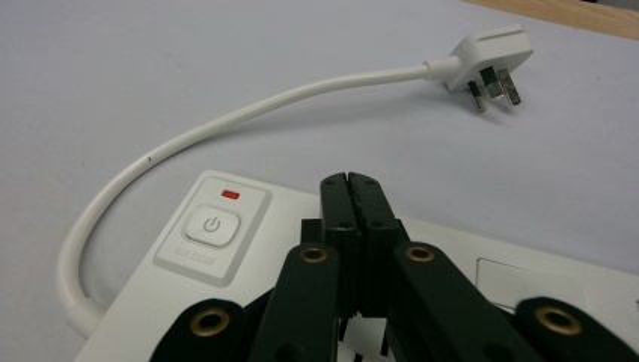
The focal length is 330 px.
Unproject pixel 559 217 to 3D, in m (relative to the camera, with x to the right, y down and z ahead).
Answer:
(0.104, 0.015, 0.139)

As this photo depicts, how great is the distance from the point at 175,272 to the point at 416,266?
3.05 inches

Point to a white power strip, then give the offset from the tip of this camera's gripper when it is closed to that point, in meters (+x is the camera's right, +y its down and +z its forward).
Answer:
(249, 255), offset (-0.031, 0.016, -0.005)

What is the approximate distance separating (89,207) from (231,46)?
143mm

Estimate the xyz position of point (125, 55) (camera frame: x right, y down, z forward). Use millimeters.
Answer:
(-135, -89, 228)

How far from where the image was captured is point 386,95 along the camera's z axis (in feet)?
0.625

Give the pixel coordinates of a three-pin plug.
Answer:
[489,61]

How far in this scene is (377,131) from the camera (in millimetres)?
173

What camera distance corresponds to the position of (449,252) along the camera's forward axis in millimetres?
104

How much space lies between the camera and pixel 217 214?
0.378ft

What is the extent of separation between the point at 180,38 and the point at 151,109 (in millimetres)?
78

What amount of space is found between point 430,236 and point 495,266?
21 mm

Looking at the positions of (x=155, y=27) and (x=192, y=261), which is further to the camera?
(x=155, y=27)

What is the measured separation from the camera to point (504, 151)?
162 millimetres

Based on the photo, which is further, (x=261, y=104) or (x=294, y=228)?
(x=261, y=104)

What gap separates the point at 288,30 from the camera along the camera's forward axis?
238 millimetres

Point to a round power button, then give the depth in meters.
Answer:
[211, 225], 0.113 meters

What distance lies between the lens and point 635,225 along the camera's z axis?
0.444ft

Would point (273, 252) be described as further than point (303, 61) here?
No

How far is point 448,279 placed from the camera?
0.200ft
